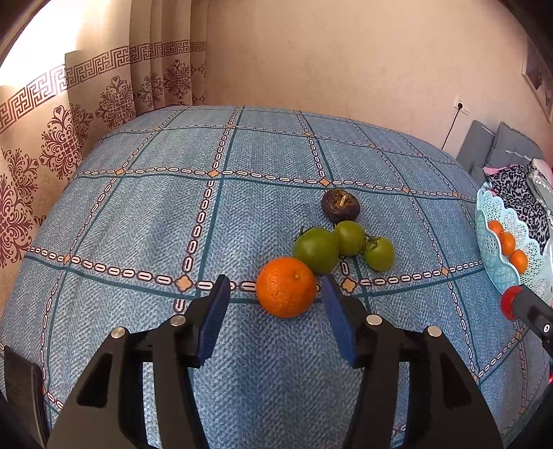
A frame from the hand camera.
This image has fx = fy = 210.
the point at [237, 332] or the point at [226, 266] nearer to camera

the point at [237, 332]

Measured from the camera, is the point at [306, 304] farther than the point at [121, 75]?

nope

In this picture, how far from the camera is the point at [289, 240]?

approx. 17.9 centimetres

Depth-wise, the point at [290, 67] or the point at [266, 206]: which comes first?

the point at [266, 206]

What's the length of the vector from the point at [266, 206] to the point at [226, 266]?

approx. 7.3 centimetres

